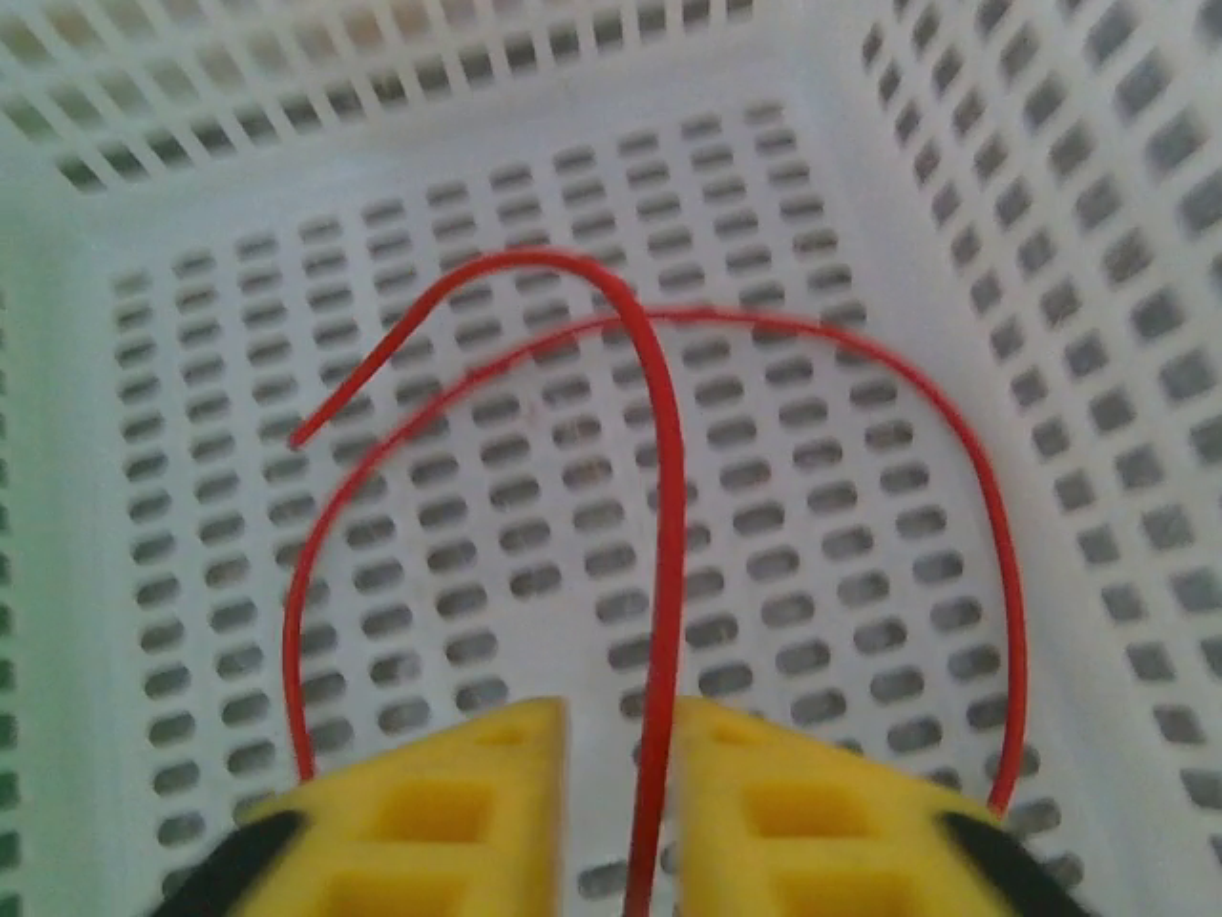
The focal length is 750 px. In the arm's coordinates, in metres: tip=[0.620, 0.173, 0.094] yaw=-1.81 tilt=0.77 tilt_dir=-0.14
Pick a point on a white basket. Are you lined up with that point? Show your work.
White basket: at (955, 191)
Where the gripper would land if lowered straight down: (649, 718)
Error right in the picture: about 0.064 m
Error up in the picture: about 0.100 m
Picture right, in the arm's axes = (cos(yaw), sin(yaw)) = (cos(-1.81), sin(-1.81)) = (-0.237, -0.972)
Picture up, in the arm's axes = (-sin(yaw), cos(yaw)) = (0.972, -0.237)
Move = error right * picture right + error up * picture up = 0.064 * (-0.237, -0.972) + 0.100 * (0.972, -0.237) = (0.082, -0.086) m
New position = tip + move = (0.620, 0.173) + (0.082, -0.086) = (0.702, 0.087) m
Length of the move = sqrt(0.082^2 + (-0.086)^2) = 0.119 m
Lined up (within 0.02 m)? 0.119 >= 0.02, so no
